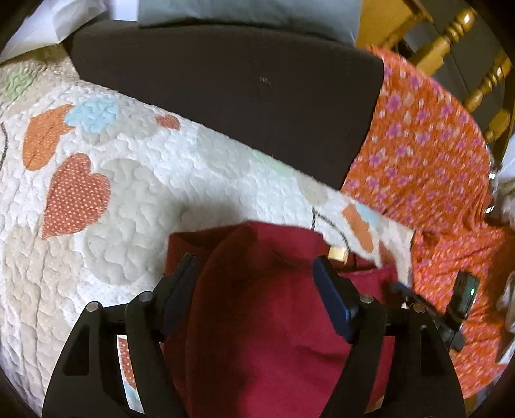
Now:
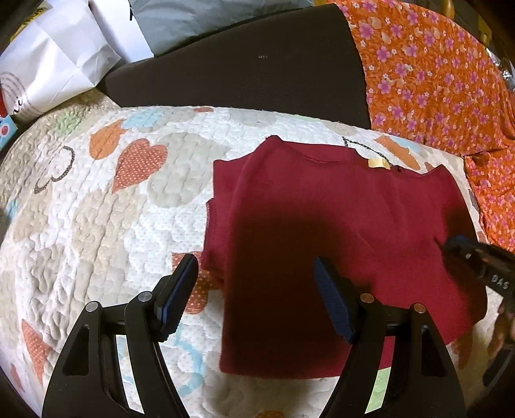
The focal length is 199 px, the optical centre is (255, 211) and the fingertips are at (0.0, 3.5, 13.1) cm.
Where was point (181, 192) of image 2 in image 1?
[124, 263]
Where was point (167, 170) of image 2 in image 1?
[108, 223]
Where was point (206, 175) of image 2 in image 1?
[155, 246]
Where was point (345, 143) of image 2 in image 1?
[313, 220]
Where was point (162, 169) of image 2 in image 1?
[102, 221]
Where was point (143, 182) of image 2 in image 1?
[78, 233]
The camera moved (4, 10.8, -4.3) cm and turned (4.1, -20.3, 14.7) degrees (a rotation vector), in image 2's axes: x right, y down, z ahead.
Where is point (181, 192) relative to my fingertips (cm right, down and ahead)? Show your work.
Match in image 1: (124, 263)
Lens distortion: too large to triangulate
Depth ~ 22.3 cm
Right of the camera ~ -8.7 cm
Down from the camera ~ -2.3 cm
Offset = (right, down, depth) - fingertips = (-8.7, -2.3, 22.3) - (0.0, 3.5, 13.1) = (-8.7, -5.8, 9.2) cm
Between the fingers? no
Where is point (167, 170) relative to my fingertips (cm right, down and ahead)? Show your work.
Match in image 1: (108, 223)
Lens distortion: too large to triangulate
Depth ~ 23.8 cm
Right of the camera ~ -11.4 cm
Down from the camera ~ -5.4 cm
Offset = (right, down, depth) - fingertips = (-11.4, -5.4, 23.8) - (0.0, 3.5, 13.1) = (-11.4, -8.9, 10.7) cm
Between the fingers? no
